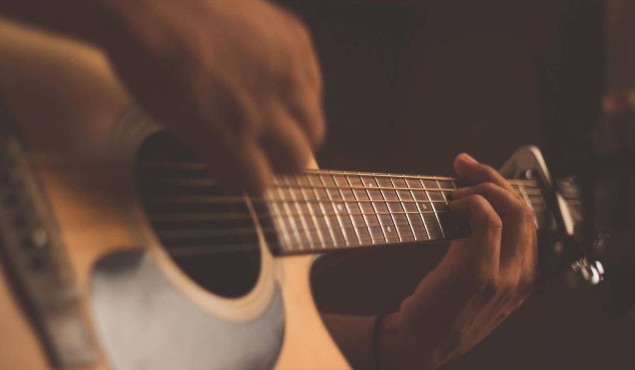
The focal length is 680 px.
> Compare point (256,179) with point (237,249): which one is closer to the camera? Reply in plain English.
Point (256,179) is nearer.
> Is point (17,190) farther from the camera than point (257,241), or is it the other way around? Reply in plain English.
Point (257,241) is farther.
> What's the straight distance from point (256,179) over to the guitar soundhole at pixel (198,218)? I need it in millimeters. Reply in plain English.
The distance is about 52 mm.
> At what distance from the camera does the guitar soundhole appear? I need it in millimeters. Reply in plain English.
I'd estimate 366 mm.
